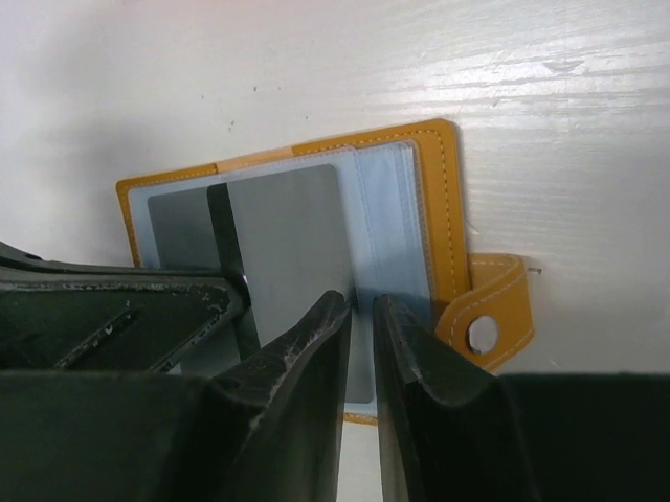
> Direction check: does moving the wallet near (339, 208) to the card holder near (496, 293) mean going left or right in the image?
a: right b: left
a: right
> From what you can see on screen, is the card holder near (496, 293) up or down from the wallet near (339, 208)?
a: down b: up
a: down
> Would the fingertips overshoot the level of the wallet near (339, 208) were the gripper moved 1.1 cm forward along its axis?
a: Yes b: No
b: No
